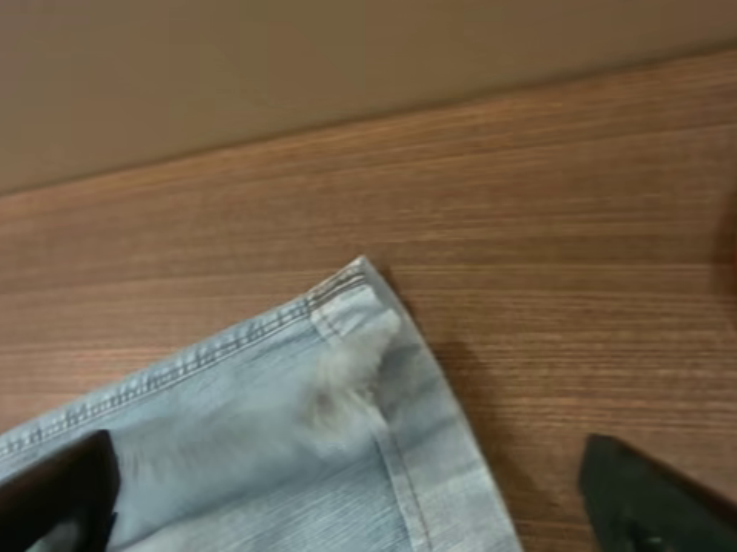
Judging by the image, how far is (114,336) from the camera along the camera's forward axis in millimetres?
287

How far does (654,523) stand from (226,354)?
0.707 feet

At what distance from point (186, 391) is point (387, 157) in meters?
0.167

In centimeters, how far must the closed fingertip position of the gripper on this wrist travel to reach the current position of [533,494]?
11.7

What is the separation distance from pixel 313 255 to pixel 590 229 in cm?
13.6

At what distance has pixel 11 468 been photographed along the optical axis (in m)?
0.267

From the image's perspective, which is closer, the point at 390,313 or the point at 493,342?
the point at 493,342

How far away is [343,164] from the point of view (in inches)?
11.48

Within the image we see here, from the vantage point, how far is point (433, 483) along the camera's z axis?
0.195m

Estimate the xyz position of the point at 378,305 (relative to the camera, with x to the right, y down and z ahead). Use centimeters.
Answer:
(0.5, 1.4, 24.1)

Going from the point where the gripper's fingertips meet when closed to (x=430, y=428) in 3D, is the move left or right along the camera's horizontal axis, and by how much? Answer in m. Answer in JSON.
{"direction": "right", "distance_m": 0.027}

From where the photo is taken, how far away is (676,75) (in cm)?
24.7

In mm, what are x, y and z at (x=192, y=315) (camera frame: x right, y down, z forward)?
(-98, 22, 276)

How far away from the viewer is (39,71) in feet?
0.910

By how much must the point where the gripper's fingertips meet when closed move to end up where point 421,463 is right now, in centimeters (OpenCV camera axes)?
(2.3, 4.1, 10.6)

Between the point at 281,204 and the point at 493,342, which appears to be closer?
the point at 493,342

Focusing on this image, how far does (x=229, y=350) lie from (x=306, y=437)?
0.066m

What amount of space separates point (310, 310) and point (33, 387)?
7.12 inches

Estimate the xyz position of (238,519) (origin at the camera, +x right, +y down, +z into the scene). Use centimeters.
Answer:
(-5.6, 10.5, 21.4)

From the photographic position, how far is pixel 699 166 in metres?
0.222

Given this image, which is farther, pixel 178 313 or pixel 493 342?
pixel 178 313

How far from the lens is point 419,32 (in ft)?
0.806

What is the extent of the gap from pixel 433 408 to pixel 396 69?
17.7cm

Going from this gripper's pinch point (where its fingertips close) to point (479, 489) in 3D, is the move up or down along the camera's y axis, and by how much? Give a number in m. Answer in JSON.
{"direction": "down", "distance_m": 0.047}

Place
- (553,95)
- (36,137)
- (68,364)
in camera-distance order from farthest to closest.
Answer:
(36,137) → (68,364) → (553,95)

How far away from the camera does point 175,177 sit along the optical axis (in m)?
0.337

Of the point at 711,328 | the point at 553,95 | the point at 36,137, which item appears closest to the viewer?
the point at 711,328
